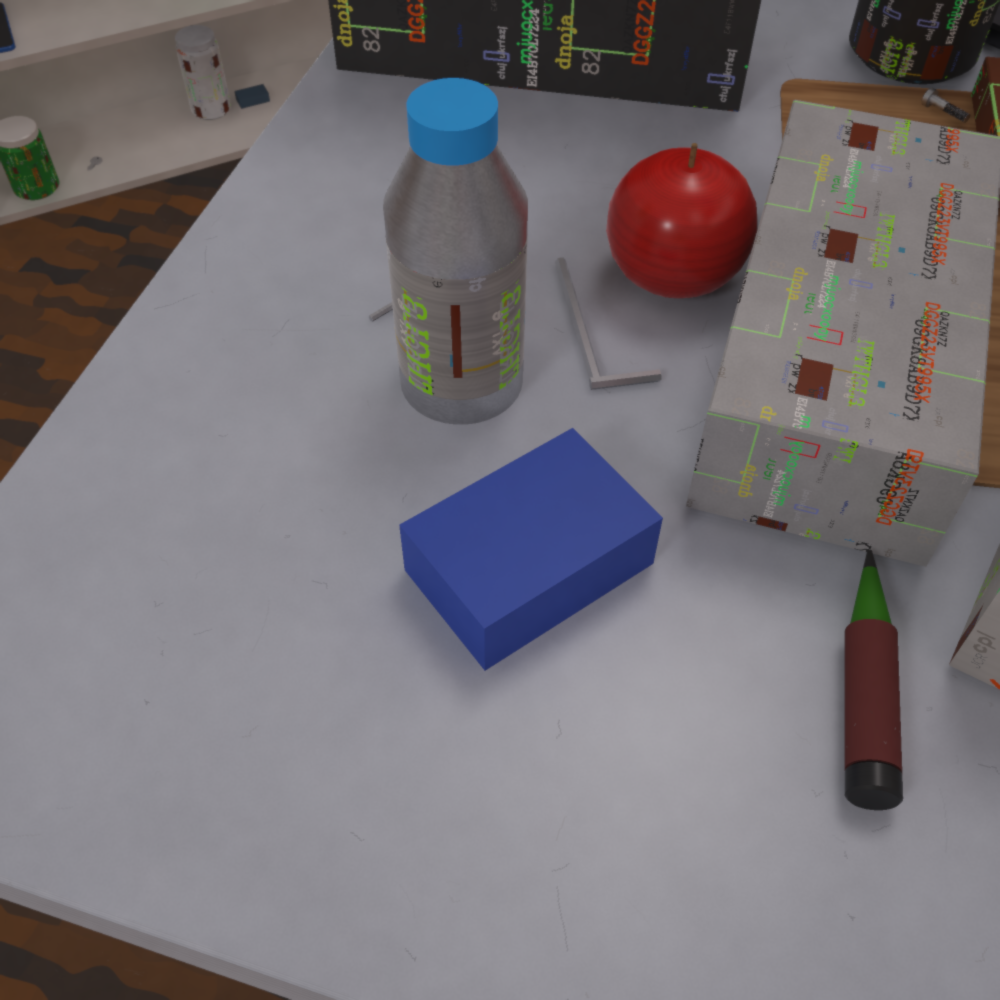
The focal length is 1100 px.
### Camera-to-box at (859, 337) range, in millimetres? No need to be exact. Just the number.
397

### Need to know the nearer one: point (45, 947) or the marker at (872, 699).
marker at (872, 699)

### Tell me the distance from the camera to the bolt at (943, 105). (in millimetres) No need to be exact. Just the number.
571

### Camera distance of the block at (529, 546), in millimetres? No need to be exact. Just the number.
377

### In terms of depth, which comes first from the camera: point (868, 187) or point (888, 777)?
point (888, 777)

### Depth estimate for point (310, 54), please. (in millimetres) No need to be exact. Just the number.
2168

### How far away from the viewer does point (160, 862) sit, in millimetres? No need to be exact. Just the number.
340

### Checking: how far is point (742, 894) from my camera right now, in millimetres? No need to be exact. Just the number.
335

